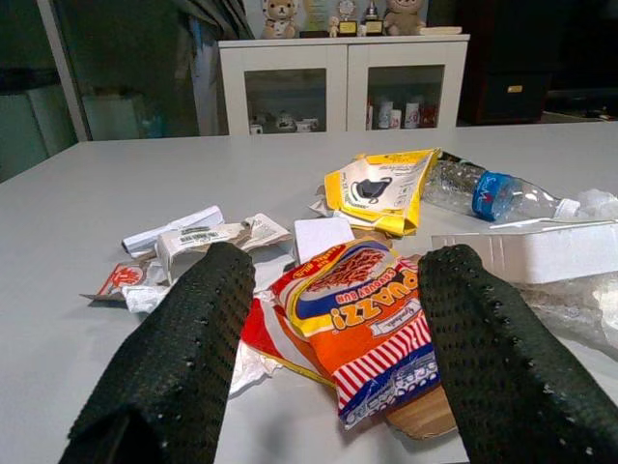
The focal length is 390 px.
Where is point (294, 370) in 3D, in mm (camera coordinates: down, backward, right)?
(88, -240, -7)

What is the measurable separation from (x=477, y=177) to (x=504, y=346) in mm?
409

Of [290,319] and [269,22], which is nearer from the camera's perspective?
[290,319]

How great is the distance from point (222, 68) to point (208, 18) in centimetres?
35.9

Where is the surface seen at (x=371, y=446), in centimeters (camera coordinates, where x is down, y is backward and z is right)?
(11.0, -19.6, 3.3)

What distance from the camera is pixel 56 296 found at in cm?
31.7

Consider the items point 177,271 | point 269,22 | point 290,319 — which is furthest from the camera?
point 269,22

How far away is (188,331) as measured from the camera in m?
0.065

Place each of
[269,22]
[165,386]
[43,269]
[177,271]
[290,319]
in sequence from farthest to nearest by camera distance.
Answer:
1. [269,22]
2. [43,269]
3. [177,271]
4. [290,319]
5. [165,386]

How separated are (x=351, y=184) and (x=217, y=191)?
7.37 inches

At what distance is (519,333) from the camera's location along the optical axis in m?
0.065

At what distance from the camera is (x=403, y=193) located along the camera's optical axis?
440 millimetres

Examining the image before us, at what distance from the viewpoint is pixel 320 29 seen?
1366 millimetres

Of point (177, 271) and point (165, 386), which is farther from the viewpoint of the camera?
point (177, 271)

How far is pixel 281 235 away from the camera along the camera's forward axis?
13.46 inches

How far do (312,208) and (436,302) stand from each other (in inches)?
13.09

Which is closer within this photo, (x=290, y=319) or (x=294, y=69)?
(x=290, y=319)

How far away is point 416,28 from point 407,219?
4.076 ft

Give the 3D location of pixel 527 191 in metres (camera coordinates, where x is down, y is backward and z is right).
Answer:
(-0.037, -0.404, 0.231)

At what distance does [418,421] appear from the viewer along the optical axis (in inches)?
7.64

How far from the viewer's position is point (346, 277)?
0.820 ft

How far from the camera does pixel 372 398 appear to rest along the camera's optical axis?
18.2 cm
